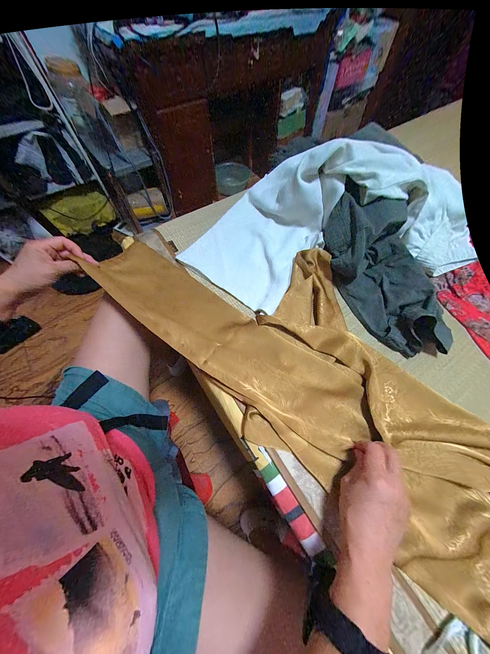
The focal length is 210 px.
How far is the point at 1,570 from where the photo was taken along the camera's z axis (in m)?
0.14

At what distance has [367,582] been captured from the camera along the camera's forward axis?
21.6 centimetres

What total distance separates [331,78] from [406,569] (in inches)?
83.36

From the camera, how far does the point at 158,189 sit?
979 millimetres

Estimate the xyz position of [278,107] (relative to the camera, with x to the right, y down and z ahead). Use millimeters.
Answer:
(200, -1302, 1230)

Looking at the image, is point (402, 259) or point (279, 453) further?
point (402, 259)

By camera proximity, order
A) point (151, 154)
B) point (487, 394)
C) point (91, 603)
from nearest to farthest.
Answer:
point (91, 603), point (487, 394), point (151, 154)

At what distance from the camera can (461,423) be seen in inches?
13.48

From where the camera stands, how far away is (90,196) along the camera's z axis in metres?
1.03

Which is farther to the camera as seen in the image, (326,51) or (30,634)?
(326,51)

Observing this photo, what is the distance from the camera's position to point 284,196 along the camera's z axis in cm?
51.0

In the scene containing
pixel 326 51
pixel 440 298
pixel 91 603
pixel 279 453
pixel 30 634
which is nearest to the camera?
pixel 30 634

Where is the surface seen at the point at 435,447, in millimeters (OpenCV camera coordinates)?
(297, 188, 322)

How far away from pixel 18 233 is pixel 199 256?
3.378ft

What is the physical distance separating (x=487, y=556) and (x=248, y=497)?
572mm

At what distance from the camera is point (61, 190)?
101.9 centimetres

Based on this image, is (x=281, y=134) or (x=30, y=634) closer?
(x=30, y=634)

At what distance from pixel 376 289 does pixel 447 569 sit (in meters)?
0.44

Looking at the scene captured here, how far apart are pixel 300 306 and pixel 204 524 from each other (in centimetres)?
46.5

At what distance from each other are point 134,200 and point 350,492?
1.34m

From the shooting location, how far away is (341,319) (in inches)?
17.28

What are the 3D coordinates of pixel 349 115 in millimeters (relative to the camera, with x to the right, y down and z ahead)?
(766, -1546, 1508)

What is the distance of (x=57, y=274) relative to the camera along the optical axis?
37.2 cm
